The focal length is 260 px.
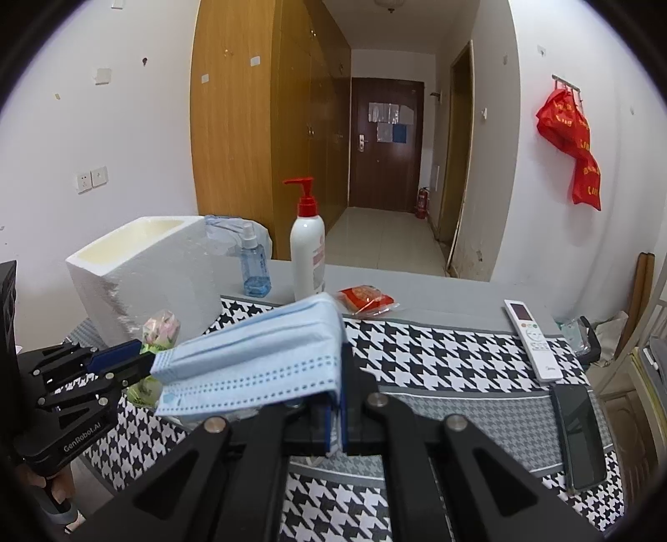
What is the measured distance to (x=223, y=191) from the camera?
1419mm

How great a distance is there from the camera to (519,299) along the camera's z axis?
1.390 feet

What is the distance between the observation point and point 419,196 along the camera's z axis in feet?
11.022

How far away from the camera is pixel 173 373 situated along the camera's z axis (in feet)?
0.294

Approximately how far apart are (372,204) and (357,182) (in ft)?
1.334

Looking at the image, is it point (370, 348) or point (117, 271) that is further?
point (370, 348)

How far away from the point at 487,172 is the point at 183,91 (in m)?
1.958

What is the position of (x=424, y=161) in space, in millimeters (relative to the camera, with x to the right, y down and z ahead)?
(1304, -1750, 3212)

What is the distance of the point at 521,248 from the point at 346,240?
1787 millimetres

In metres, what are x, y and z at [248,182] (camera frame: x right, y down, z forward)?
(-0.499, -0.595, 1.360)

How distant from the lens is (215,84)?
105.2 centimetres

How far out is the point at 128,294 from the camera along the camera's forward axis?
20.7 centimetres

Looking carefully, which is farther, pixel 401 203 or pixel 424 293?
pixel 401 203

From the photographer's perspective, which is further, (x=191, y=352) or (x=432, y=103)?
(x=432, y=103)

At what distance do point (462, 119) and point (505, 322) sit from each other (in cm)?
251.8

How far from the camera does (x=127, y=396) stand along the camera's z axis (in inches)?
5.85

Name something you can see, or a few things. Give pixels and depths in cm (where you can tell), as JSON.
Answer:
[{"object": "dark phone", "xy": [577, 434]}, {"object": "white remote", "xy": [532, 340], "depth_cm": 29.7}, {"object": "folded blue face mask", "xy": [259, 362], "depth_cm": 8.7}]

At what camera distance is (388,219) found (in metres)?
3.308
